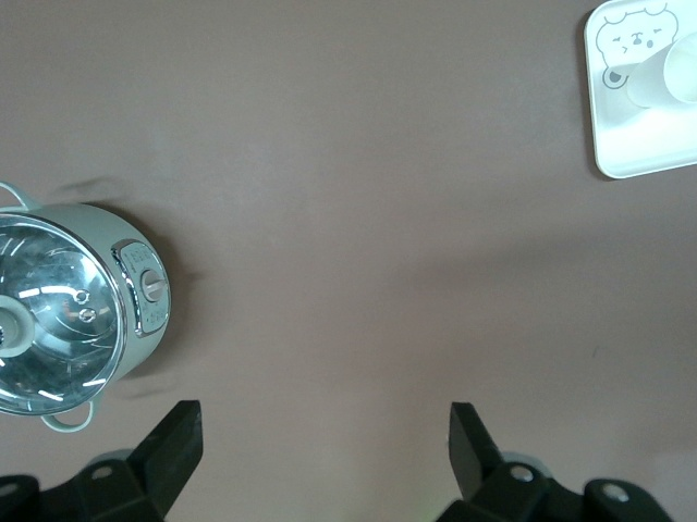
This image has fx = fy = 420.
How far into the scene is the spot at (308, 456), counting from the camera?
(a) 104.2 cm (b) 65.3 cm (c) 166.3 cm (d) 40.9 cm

b

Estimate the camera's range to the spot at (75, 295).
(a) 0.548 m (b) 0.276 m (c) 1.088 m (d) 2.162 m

a

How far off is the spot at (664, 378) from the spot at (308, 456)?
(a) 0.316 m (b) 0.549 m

b

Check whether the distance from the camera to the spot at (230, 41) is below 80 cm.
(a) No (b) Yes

b

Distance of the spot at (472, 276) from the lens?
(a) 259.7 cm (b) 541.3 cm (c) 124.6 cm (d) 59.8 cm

d

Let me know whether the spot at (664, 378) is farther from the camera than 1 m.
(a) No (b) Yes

a

